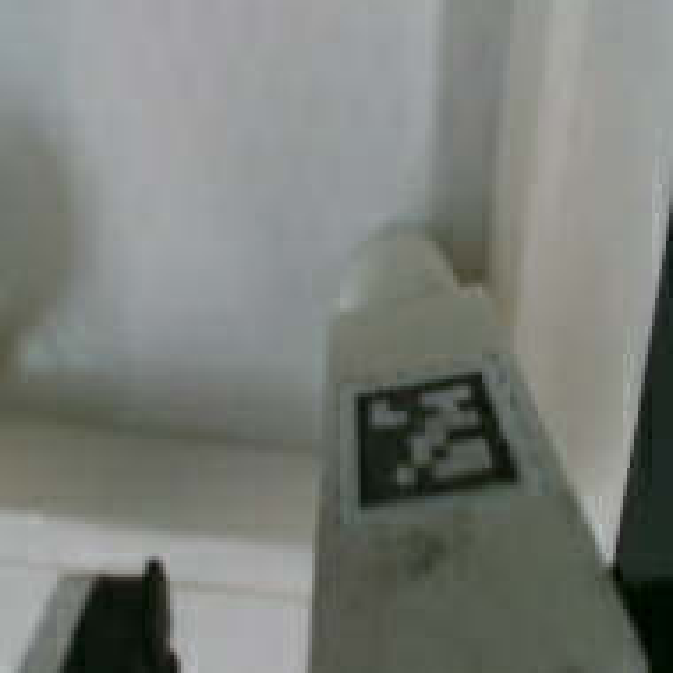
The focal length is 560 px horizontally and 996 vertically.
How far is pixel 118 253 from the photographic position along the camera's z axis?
138mm

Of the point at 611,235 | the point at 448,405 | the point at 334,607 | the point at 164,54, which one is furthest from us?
the point at 164,54

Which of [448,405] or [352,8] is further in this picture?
[352,8]

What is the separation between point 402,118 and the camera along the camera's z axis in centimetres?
13.0

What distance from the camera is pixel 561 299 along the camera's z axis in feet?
0.360

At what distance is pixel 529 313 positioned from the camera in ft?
0.363

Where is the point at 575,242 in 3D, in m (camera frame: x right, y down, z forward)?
(0.046, -0.010, 0.107)

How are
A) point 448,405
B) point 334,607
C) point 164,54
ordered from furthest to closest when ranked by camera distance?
point 164,54 > point 448,405 > point 334,607

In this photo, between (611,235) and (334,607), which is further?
(611,235)

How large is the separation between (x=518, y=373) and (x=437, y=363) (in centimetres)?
1.3

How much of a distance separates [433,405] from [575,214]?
42 mm

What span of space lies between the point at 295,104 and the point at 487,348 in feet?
0.196

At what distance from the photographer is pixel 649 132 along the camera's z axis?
0.338ft

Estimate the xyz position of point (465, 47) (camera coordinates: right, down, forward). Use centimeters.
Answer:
(3.0, -3.7, 12.7)

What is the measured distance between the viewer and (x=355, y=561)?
0.066 metres

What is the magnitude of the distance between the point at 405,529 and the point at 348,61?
7.8 cm

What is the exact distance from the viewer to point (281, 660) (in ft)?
0.415

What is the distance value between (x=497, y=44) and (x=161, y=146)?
7.9 cm

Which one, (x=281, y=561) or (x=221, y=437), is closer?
(x=281, y=561)

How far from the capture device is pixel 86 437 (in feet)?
0.469

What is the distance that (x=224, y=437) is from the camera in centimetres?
14.7

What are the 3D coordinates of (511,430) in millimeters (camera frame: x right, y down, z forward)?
(25, 7, 78)

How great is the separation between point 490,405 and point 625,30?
0.163ft
